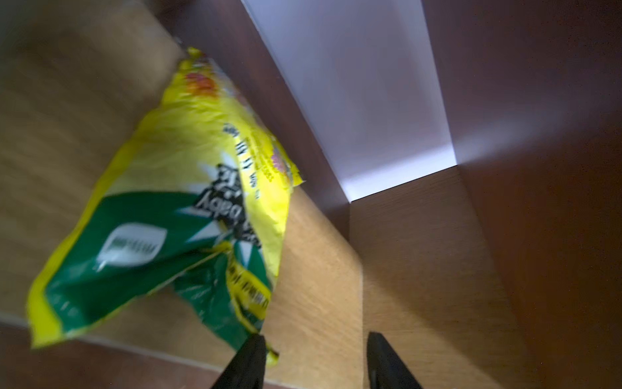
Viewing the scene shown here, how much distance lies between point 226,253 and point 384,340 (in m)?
0.075

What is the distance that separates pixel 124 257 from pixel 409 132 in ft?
1.166

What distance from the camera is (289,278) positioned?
18.2 centimetres

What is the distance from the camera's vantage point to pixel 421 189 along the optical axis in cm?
31.3

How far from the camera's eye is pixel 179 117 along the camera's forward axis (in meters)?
0.109

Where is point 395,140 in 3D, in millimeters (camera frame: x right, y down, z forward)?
(134, -78, 352)

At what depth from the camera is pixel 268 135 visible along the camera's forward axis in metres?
0.154

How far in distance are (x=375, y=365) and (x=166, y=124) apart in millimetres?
128

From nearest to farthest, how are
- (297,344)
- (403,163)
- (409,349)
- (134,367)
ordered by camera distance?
(134,367), (297,344), (409,349), (403,163)

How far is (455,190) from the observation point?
0.922ft

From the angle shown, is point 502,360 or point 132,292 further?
point 502,360

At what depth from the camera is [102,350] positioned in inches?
3.67

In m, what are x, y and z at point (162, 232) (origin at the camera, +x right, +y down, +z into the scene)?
(-0.057, 0.014, 0.085)

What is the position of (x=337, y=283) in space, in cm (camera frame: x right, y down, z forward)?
(2.8, 9.0, 23.7)

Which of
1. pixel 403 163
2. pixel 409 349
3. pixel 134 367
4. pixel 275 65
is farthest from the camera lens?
pixel 403 163

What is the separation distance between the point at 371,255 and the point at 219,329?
23.5cm

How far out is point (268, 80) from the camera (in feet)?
0.916

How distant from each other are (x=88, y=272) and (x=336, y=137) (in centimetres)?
33.6

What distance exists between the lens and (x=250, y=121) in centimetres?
13.6

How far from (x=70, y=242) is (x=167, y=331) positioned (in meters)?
0.067

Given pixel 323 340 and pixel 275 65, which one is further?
pixel 275 65

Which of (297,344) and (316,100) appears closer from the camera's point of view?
(297,344)

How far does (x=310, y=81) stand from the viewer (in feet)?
1.065
